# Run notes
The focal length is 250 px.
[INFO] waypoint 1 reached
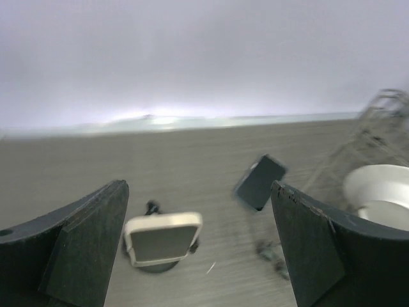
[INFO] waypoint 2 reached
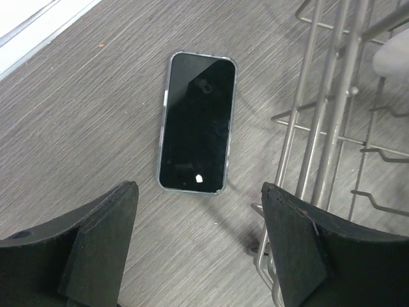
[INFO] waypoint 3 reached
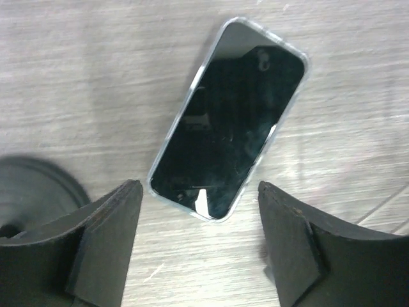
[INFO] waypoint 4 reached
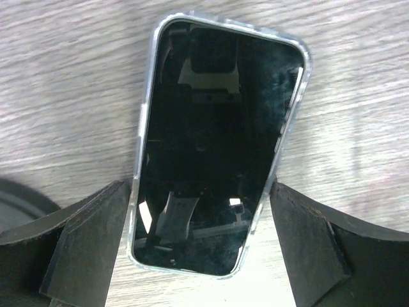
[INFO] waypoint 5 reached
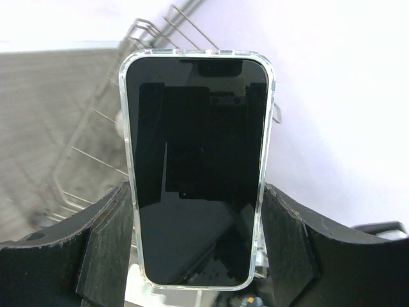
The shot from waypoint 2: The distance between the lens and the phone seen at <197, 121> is 27.0 cm.
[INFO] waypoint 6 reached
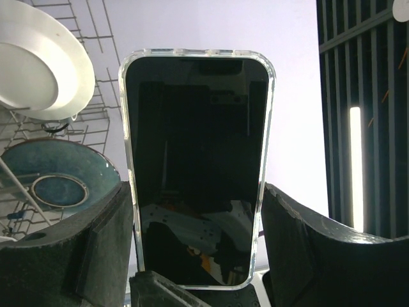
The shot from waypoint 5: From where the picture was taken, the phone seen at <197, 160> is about 13.5 cm away.
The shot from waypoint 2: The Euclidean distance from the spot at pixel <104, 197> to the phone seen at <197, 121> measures 17.2 cm.
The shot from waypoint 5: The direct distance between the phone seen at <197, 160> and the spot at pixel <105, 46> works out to 68.5 cm.
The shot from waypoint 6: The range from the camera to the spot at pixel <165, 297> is 14.3 cm.
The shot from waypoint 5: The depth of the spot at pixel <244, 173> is 13.8 cm.
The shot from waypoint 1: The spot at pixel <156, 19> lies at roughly 42.7 cm from the camera.
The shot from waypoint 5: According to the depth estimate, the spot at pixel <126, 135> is 12.9 cm from the camera.
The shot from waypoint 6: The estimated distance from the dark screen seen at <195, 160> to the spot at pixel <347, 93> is 301.5 cm.
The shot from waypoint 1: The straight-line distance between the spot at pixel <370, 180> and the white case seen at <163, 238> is 39.1 cm.
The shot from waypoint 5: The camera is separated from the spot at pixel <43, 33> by 56.0 cm.
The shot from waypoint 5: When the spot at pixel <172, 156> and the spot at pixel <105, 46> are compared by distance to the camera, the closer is the spot at pixel <172, 156>.
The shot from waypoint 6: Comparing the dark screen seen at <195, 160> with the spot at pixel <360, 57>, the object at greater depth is the spot at pixel <360, 57>.
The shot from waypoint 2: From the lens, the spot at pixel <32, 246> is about 5.6 cm away.
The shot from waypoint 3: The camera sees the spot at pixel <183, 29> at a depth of 18.6 cm.
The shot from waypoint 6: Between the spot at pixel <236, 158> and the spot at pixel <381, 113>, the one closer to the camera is the spot at pixel <236, 158>.
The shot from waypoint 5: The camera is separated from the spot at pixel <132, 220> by 11.6 cm.
